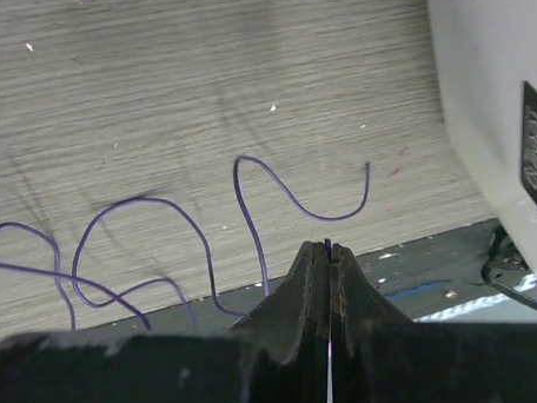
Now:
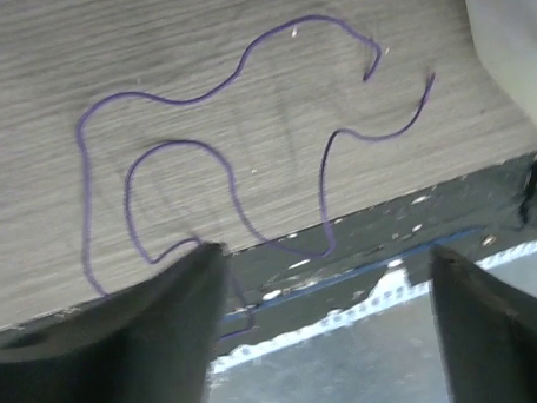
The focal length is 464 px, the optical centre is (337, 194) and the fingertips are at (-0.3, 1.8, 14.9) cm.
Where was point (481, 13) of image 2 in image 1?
[453, 108]
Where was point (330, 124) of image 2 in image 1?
[301, 189]
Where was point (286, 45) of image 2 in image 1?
[264, 118]
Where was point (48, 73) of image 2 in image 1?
[25, 135]
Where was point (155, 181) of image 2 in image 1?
[126, 233]
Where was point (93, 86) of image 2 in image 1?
[70, 148]
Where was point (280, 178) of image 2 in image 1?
[249, 234]
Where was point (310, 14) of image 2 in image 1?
[290, 92]
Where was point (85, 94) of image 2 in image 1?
[61, 155]
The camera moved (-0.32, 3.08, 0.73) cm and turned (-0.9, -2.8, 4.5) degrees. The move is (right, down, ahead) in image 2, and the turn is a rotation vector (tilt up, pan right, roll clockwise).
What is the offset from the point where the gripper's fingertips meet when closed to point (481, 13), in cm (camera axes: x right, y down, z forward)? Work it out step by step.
In image 1: (453, 108)
Lens distortion: small
Corrected for the turn = (453, 108) rotated by (0.9, 2.8, -4.5) degrees = (470, 89)
Parallax in y = 89 - 13 = 76 px
Pixels from centre = 89 - 194 = -105 px
Depth = (focal length * move down - pixels from centre * move ahead) / parallax = (464 * 3.08 - (-105) * 0.73) / 76 = (1429.12 - (-76.65)) / 76 = 1505.77 / 76 = 19.8 cm
Right of the camera = (x - centre x) * depth / focal length = (481 - 337) * 19.8 / 464 = 6.1 cm
Down from the camera = (y - centre y) * depth / focal length = (13 - 194) * 19.8 / 464 = -7.7 cm
From the fingertips = (right, down, depth) - fingertips = (6.1, -7.7, 19.8) - (-0.3, 1.8, 14.9) = (6.4, -9.5, 4.9) cm
Is that point where the fingertips would close? no
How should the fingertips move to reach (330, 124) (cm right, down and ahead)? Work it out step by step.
In image 1: (301, 189)
Lens distortion: small
Corrected for the turn = (301, 189) rotated by (0.9, 2.8, -4.5) degrees = (323, 184)
Parallax in y = 184 - 124 = 60 px
Pixels from centre = 184 - 194 = -10 px
Depth = (focal length * move down - pixels from centre * move ahead) / parallax = (464 * 3.08 - (-10) * 0.73) / 60 = (1429.12 - (-7.3)) / 60 = 1436.42 / 60 = 23.9 cm
Right of the camera = (x - centre x) * depth / focal length = (330 - 337) * 23.9 / 464 = -0.4 cm
Down from the camera = (y - centre y) * depth / focal length = (124 - 194) * 23.9 / 464 = -3.6 cm
From the fingertips = (right, down, depth) - fingertips = (-0.4, -3.6, 23.9) - (-0.3, 1.8, 14.9) = (-0.1, -5.4, 9.0) cm
Is that point where the fingertips would close? no
